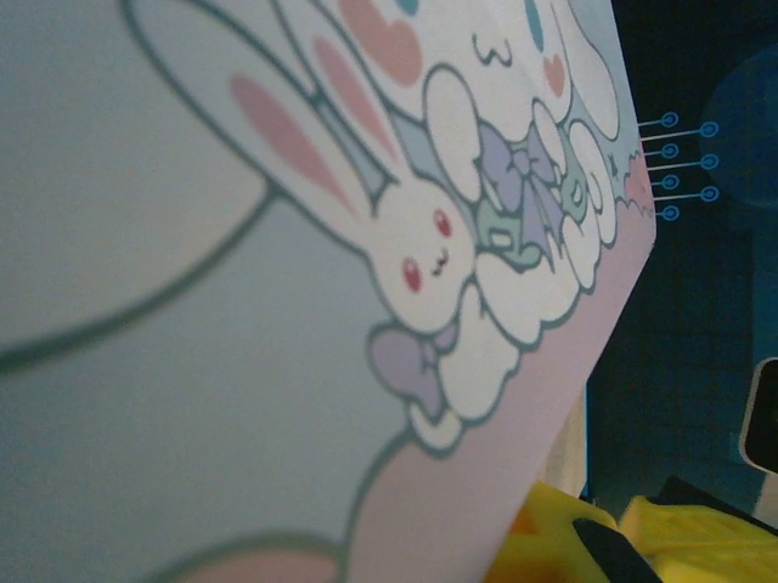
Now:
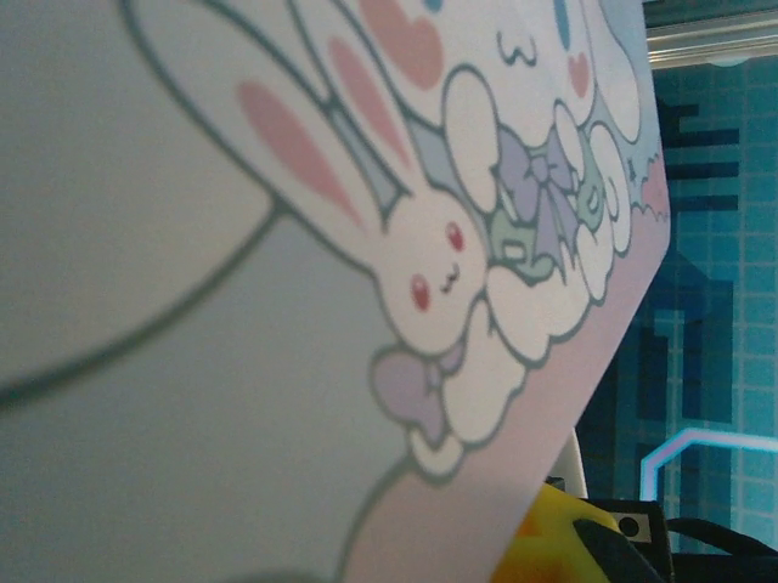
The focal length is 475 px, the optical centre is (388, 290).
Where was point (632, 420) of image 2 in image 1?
[776, 323]
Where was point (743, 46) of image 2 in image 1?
out of view
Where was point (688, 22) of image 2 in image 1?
out of view
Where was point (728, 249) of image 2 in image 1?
out of view
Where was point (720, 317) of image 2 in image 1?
out of view
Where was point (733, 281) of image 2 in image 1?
out of view
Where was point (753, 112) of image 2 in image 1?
out of view
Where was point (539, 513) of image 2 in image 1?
on the gripper
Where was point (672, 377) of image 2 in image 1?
out of view
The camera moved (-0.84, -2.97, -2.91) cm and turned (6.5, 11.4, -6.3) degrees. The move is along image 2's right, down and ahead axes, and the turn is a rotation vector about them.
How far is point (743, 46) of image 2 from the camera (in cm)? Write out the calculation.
In image 1: out of view, so can't triangulate
Depth: about 58.3 cm
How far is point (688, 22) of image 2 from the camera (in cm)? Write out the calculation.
In image 1: out of view, so can't triangulate
Depth: about 57.6 cm
